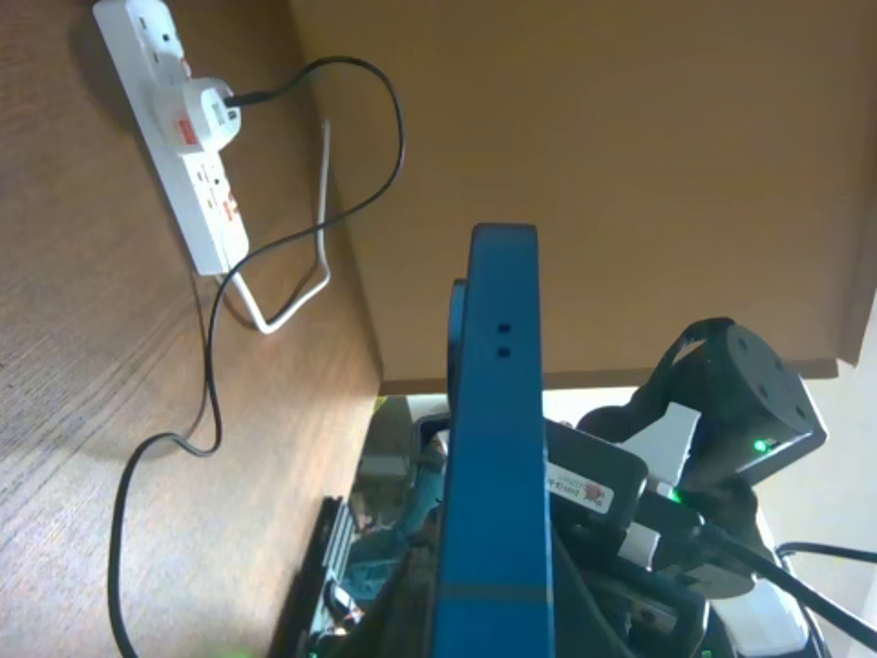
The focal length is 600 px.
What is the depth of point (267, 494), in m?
0.581
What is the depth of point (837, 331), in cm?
95.8
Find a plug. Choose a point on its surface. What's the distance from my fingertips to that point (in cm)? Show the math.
Where the fingertips would meet: pixel (493, 540), depth ≈ 9.5 cm
Plug: pixel (200, 125), depth ≈ 41.8 cm
Ahead = object depth - fingertip depth = 41.8 - 9.5 = 32.3 cm
Right of the fingertips ≈ -21.2 cm
Down from the fingertips ≈ -17.9 cm
Total distance = sqrt(ahead^2 + right^2 + down^2) = sqrt(32.3^2 + (-21.2)^2 + (-17.9)^2) = 42.6 cm
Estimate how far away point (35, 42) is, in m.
0.346
